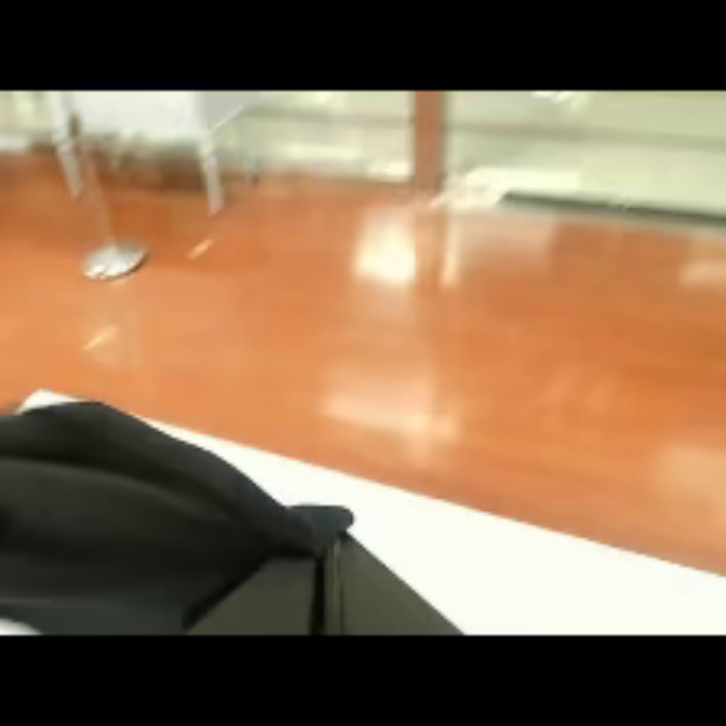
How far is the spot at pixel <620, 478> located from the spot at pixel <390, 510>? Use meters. around 0.286 m
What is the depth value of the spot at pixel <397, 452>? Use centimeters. around 98.5 cm
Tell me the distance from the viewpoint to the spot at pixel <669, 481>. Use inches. around 35.5 in
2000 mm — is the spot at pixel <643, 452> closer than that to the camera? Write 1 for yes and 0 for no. 1
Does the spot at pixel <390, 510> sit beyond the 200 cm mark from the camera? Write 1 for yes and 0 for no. 0
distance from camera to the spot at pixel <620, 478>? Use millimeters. around 912 mm
